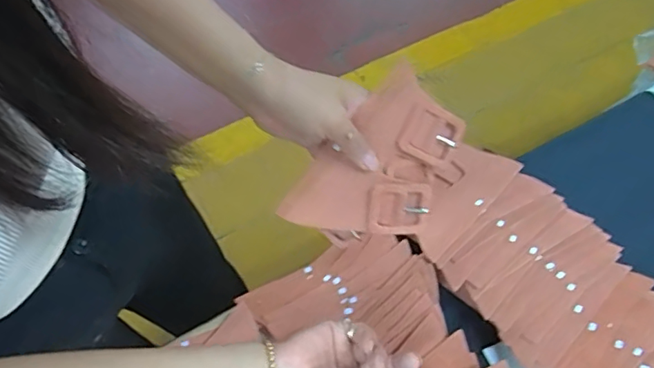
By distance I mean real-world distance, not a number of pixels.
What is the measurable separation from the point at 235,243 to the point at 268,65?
110.9cm

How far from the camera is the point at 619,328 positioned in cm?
52.3

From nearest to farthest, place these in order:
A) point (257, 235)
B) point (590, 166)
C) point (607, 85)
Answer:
point (590, 166), point (257, 235), point (607, 85)

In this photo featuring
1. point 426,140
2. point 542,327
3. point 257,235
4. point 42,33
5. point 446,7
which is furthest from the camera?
point 446,7

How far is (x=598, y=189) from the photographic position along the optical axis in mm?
659

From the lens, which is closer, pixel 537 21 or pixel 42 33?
pixel 42 33

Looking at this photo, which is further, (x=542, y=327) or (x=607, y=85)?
(x=607, y=85)

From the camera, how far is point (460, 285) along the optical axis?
21.19 inches

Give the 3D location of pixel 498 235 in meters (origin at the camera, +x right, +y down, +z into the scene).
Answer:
(0.183, 0.056, 0.562)

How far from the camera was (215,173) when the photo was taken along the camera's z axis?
4.862 ft

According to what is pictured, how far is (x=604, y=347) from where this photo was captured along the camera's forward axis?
0.52 meters

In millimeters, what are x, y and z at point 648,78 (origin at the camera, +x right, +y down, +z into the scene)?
(451, -148, 743)

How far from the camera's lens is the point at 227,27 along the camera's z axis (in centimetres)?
39.8

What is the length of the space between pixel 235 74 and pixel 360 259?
0.876ft

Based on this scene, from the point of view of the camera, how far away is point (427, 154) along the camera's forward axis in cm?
44.3

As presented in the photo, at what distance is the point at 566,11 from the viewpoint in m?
1.79

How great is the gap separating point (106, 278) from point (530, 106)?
158.5 centimetres

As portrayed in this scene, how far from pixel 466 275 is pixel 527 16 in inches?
60.26

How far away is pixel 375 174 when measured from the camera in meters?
0.44

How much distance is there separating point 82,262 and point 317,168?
0.689ft

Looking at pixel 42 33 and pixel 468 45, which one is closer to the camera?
pixel 42 33

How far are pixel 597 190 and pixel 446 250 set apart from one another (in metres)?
0.25

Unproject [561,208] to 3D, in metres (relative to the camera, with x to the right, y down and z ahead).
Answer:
(0.262, 0.027, 0.586)
